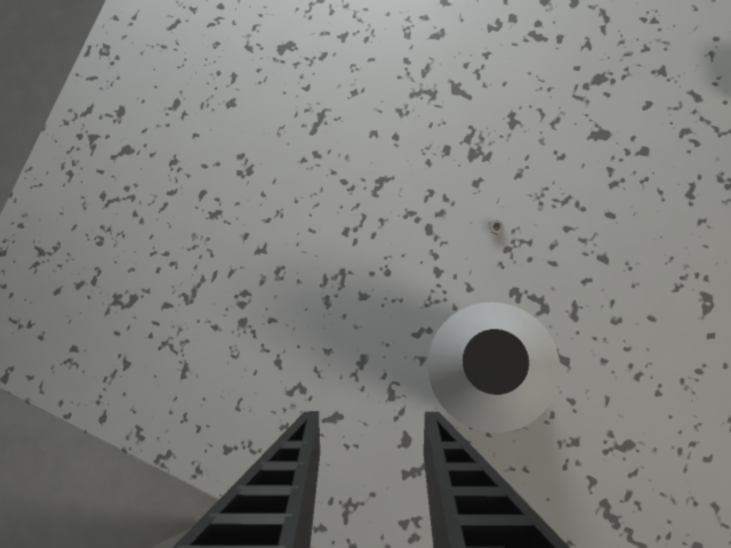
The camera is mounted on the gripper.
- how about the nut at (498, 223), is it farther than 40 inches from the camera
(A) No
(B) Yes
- A
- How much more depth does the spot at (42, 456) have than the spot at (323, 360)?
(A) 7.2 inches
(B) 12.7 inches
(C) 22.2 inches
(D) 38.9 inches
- D
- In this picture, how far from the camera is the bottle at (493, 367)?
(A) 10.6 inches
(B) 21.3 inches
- A
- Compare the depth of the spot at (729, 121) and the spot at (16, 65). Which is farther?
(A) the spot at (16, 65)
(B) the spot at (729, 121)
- A
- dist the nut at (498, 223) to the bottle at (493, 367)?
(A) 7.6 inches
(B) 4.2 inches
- A
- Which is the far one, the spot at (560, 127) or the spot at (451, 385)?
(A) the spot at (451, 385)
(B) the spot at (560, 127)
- B
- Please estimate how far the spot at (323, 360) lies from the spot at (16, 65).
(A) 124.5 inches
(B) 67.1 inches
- B
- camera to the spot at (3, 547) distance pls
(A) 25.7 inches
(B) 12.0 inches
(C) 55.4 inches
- C
